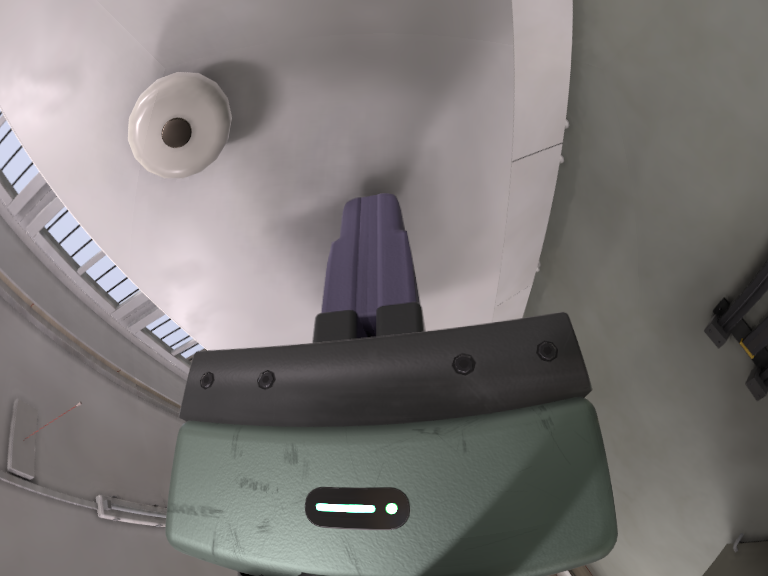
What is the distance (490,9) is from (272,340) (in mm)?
196

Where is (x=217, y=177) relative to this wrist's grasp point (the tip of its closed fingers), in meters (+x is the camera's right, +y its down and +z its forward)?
(-0.058, -0.017, -0.028)

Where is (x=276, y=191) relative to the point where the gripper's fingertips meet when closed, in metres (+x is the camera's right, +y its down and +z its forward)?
(-0.040, -0.015, -0.013)

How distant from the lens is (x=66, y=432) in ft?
2.632

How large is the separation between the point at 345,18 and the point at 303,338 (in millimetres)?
162

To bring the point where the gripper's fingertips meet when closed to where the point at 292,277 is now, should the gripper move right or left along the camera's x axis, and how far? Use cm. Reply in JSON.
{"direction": "left", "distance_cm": 4.2}

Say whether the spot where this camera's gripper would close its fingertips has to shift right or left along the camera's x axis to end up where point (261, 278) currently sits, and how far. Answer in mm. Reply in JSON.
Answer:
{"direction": "left", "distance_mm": 54}

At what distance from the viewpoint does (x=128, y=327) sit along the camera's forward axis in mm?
1406

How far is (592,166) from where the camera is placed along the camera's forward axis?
0.781m

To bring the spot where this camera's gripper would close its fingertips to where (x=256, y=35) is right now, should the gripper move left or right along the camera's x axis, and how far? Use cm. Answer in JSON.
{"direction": "left", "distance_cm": 3.8}

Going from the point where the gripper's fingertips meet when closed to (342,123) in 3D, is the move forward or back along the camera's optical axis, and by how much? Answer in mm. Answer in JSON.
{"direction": "back", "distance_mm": 20}

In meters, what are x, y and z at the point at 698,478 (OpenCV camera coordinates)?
(1.199, 0.726, 0.654)

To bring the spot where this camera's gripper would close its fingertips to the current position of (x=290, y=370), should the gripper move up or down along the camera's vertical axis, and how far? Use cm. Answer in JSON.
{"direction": "down", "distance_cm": 4.1}

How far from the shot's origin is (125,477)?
1.010 metres

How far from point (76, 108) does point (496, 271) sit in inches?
10.07

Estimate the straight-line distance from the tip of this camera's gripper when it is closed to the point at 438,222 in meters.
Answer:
0.052

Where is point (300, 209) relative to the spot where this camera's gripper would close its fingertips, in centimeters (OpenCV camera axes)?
(-3.2, -1.0, -0.2)

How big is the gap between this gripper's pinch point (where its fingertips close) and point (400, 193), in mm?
28

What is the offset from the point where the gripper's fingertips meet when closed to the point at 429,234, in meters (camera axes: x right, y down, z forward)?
(0.026, -0.006, 0.043)

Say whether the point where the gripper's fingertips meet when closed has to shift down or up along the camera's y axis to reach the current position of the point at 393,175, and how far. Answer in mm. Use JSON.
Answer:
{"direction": "up", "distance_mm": 27}
